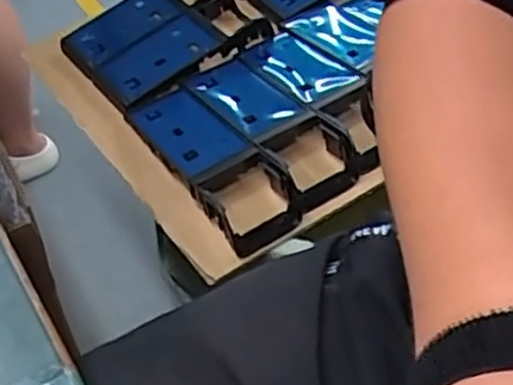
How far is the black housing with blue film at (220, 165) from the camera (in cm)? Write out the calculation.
Edges: (162, 94), (281, 238)
Physical span ~ 18.4 cm
Apparent span = sqrt((281 - 162)**2 + (238 - 94)**2) = 187 px
Focal length ~ 730 px
Distance = focal length * physical span / apparent span = 730 * 18.4 / 187 = 71.8 cm
